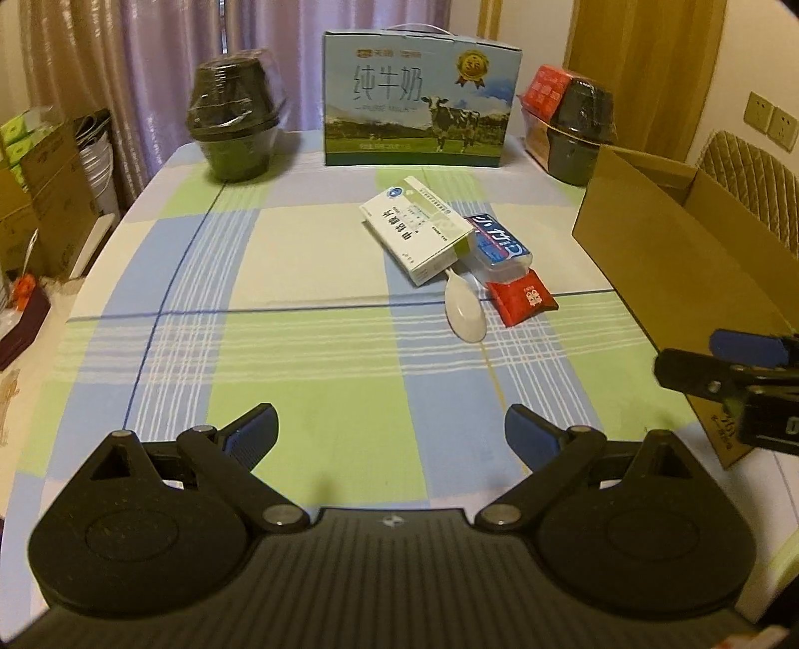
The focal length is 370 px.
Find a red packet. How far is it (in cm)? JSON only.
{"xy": [523, 298], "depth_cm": 31.6}
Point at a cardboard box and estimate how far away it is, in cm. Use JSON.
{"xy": [689, 260], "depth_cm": 24.3}
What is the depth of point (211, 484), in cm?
6.8
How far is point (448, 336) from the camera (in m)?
0.30
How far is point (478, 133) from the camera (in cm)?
48.9
